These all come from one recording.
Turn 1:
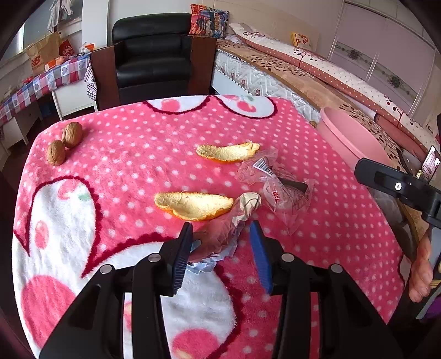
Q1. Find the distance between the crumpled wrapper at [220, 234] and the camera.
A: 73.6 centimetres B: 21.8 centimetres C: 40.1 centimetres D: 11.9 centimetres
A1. D

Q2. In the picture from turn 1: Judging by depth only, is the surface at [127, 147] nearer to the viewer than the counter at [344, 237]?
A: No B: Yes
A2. A

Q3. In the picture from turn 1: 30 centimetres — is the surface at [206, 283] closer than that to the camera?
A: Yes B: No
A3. A

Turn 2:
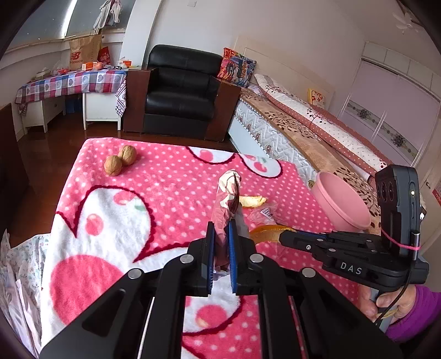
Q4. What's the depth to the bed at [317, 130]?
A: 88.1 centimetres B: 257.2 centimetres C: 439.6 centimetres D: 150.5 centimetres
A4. A

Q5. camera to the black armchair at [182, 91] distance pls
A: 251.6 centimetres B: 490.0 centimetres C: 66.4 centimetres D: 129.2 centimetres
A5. D

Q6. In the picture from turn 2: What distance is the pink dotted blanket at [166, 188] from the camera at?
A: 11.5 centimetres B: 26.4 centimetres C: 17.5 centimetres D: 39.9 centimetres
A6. B

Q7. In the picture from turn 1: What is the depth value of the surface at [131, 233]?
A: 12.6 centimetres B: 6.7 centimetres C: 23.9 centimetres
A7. A

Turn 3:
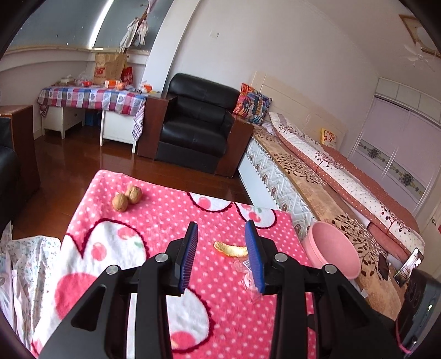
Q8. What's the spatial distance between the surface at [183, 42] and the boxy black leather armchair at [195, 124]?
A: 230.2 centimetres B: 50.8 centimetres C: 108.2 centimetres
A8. C

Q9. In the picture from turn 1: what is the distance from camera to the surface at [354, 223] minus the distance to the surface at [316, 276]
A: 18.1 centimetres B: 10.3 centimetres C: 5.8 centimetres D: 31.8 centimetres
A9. B

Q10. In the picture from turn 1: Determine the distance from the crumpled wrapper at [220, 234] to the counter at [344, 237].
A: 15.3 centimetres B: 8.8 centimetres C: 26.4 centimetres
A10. A

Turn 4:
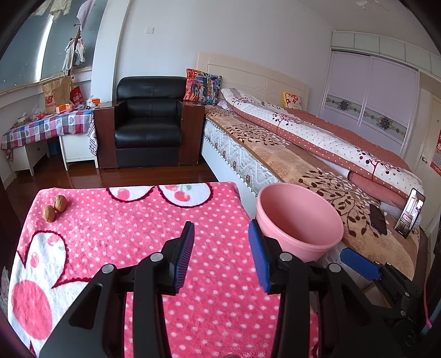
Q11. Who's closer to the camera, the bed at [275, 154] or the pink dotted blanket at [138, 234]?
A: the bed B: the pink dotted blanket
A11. B

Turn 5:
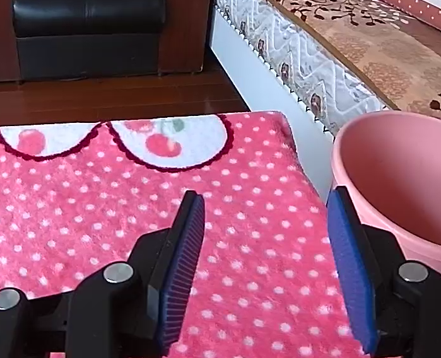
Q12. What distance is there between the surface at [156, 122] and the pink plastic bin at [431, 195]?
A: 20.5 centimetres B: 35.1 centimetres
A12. B

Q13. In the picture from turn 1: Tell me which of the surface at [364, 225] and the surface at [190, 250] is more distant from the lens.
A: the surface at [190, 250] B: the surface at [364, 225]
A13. B

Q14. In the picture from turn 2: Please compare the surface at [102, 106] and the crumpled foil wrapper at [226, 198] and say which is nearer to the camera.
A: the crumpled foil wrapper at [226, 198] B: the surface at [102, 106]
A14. A

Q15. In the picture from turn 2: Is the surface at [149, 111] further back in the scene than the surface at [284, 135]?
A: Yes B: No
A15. A

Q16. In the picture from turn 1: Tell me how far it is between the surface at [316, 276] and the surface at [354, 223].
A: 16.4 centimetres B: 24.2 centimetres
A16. A

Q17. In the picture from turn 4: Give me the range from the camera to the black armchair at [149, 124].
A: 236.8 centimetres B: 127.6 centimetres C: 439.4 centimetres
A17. B

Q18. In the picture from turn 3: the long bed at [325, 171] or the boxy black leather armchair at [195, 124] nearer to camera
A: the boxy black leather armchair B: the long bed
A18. B

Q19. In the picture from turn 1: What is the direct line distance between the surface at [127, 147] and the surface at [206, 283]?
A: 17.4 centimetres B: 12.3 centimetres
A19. A

